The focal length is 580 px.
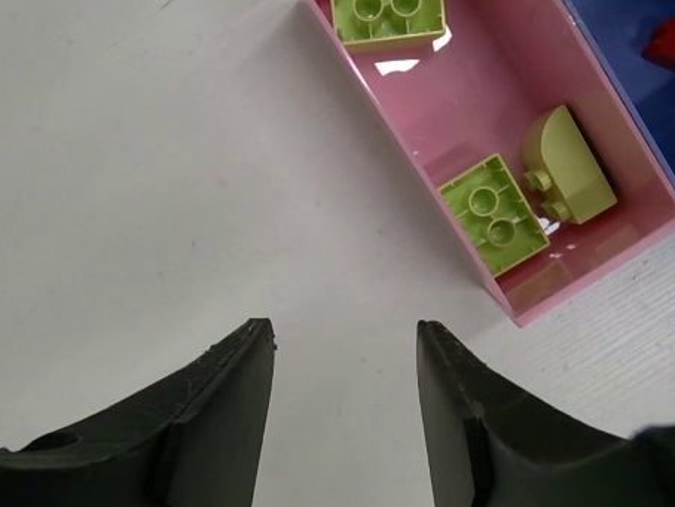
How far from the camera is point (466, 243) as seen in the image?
0.211 metres

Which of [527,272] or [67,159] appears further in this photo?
[67,159]

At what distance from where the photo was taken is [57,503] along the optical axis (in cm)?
4.9

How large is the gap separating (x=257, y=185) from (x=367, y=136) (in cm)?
5.8

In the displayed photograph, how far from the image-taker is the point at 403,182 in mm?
279

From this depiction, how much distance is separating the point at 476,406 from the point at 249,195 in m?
0.214

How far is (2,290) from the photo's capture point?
0.298 m

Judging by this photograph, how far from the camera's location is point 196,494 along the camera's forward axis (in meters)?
0.086

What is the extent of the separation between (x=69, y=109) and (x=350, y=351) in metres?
0.180

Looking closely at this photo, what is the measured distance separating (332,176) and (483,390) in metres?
0.198

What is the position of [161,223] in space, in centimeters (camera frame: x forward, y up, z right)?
(28.9, 1.4, -8.6)

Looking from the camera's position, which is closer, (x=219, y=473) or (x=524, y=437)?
(x=524, y=437)

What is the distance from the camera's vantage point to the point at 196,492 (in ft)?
0.284

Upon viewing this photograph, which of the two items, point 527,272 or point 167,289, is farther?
point 167,289

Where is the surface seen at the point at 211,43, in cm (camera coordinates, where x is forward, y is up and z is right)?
(27.8, 9.9, -5.9)

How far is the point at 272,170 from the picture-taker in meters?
0.283

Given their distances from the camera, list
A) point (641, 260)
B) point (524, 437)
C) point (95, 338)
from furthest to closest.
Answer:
point (95, 338) → point (641, 260) → point (524, 437)

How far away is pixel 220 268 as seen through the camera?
0.289m

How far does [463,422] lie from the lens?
0.261ft

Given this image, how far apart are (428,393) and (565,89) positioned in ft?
0.547

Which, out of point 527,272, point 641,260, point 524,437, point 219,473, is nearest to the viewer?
point 524,437

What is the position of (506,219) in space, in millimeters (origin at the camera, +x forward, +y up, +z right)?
(253, 15, 74)

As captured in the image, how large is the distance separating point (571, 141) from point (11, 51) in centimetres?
26.2
